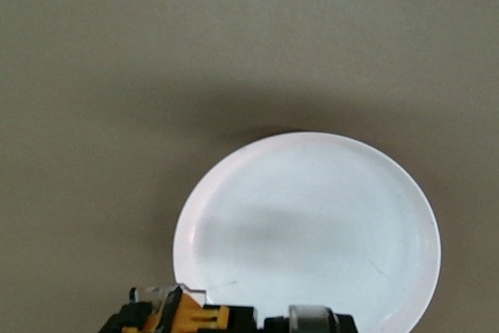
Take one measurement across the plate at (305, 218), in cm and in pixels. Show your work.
Actual size ≈ 17.9 cm
Opposite edges: (190, 194), (438, 272)
Size in pixels = √((438 - 190)² + (272 - 194)²) = 260 px
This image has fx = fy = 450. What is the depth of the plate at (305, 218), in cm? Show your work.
Distance = focal length · actual size / size in pixels = 450 · 17.9 / 260 = 31.0 cm
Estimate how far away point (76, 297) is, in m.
0.35
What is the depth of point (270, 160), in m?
0.31
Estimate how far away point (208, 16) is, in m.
0.29
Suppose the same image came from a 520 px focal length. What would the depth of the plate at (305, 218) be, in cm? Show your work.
Distance = focal length · actual size / size in pixels = 520 · 17.9 / 260 = 35.8 cm
